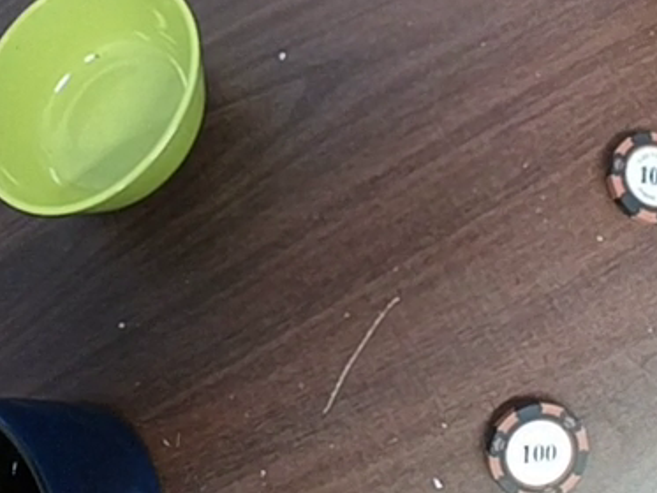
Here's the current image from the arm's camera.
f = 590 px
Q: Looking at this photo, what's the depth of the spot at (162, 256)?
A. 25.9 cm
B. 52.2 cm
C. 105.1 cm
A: A.
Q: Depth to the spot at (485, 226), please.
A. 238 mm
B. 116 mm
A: A.
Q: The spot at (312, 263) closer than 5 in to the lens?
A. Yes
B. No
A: B.
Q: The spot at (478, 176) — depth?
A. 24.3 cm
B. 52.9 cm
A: A.
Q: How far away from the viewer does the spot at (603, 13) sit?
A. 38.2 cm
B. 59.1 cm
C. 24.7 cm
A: C.
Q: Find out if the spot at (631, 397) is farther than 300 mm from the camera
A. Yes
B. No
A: B.
